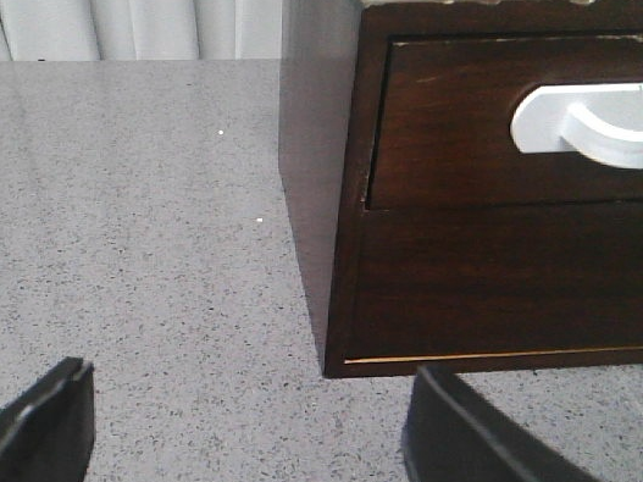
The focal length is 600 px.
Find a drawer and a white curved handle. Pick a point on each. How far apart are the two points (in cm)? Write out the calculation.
Drawer: pixel (445, 151), depth ≈ 26.4 cm
White curved handle: pixel (611, 145), depth ≈ 23.4 cm
Gap in the image plane ≈ 5.4 cm
Depth gap = 26.4 - 23.4 = 3.0 cm
Straight-line distance = √(gap in the image plane² + depth gap²) = √(5.4² + 3.0²) = 6.2 cm
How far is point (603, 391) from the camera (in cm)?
34.1
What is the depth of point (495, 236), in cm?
29.3
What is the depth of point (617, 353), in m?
0.350
